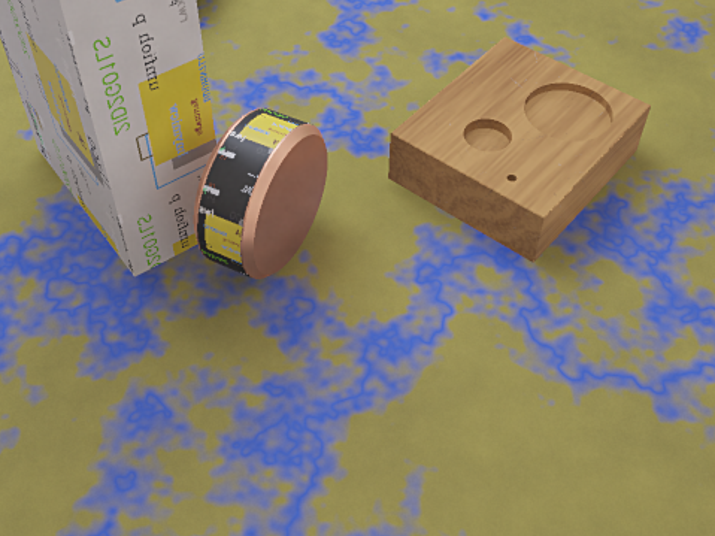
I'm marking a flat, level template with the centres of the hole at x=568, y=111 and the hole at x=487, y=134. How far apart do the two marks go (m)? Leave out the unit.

0.052

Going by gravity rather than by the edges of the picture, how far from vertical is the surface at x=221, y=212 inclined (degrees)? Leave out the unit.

30

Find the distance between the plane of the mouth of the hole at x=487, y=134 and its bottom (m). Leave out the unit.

0.007

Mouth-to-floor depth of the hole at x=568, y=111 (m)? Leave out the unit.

0.006

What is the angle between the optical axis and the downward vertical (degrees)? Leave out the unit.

39

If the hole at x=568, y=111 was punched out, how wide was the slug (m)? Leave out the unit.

0.051

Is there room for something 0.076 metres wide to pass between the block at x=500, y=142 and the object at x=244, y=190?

No.

